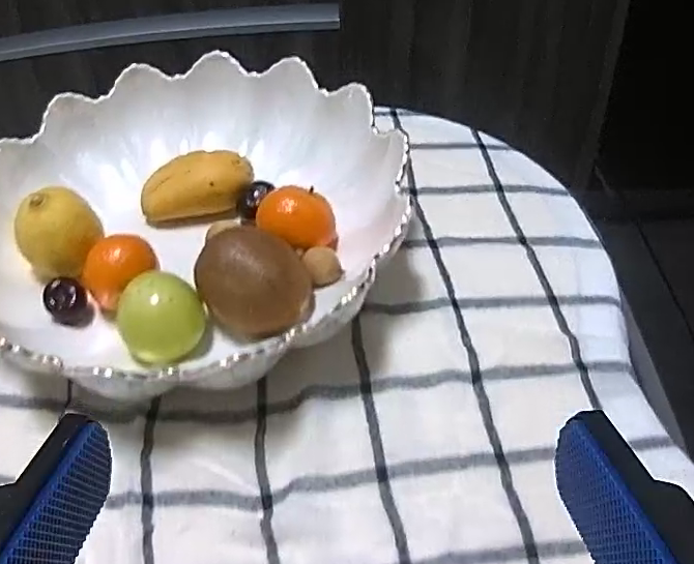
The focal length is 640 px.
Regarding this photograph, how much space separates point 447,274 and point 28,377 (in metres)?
0.27

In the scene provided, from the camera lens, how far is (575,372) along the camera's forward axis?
0.34 metres

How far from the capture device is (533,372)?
0.35 metres

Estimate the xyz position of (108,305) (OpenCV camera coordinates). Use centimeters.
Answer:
(-13.8, 1.5, 35.2)

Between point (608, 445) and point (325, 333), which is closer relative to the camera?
point (608, 445)

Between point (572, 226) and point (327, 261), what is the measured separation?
7.16 inches

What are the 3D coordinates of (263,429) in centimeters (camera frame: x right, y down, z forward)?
(-4.3, 7.7, 32.3)

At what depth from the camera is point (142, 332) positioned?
0.33 meters

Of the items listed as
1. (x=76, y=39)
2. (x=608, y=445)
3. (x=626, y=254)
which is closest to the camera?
(x=608, y=445)

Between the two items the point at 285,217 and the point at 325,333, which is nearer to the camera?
the point at 325,333

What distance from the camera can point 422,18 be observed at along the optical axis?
820 mm

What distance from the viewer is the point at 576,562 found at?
0.882ft

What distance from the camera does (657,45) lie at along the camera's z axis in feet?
2.35

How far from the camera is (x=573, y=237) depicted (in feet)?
1.37

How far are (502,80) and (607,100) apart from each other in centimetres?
17.2

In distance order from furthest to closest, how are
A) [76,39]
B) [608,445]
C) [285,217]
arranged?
[76,39] → [285,217] → [608,445]

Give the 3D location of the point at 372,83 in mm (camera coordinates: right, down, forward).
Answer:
(37, -286, 892)

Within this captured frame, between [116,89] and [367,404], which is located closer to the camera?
[367,404]

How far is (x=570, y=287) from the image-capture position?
0.39 metres

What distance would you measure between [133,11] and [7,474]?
2.245 feet

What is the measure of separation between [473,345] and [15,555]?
0.31 m

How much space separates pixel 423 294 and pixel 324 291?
62 millimetres

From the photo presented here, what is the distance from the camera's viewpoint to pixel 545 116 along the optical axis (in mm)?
949
